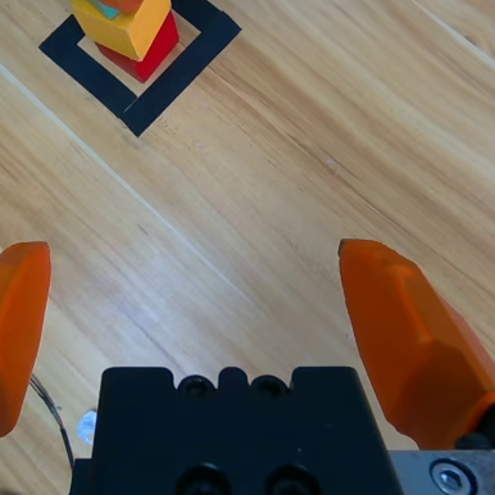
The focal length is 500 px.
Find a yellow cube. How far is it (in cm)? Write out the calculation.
Location: (128, 33)
Edge pixels: (84, 33), (170, 11)
Apparent size = √((170 - 84)² + (33 - 11)²) = 89 px
Physical size ≈ 5.3 cm
Distance from the camera = focal length · physical size / apparent size = 500 · 5.3 / 89 = 29.8 cm
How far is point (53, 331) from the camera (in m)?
0.334
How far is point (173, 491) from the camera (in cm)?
6.7
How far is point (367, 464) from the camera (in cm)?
6.9
